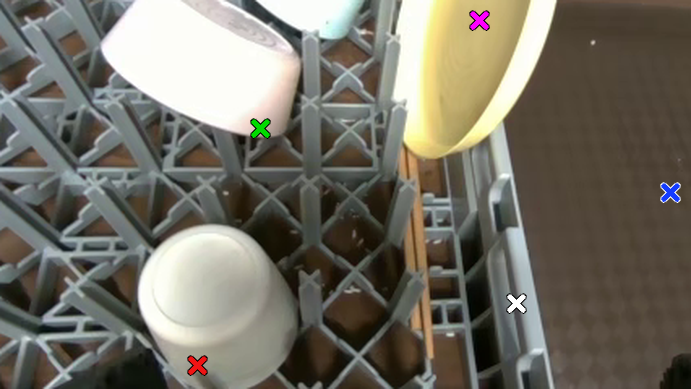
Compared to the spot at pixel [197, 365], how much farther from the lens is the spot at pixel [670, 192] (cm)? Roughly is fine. 14 cm
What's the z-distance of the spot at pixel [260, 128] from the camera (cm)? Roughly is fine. 33 cm
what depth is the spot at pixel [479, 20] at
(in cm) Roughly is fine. 33 cm
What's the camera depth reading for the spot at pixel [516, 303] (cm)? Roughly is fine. 26 cm
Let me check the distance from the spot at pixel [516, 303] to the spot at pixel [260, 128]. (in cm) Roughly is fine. 18 cm
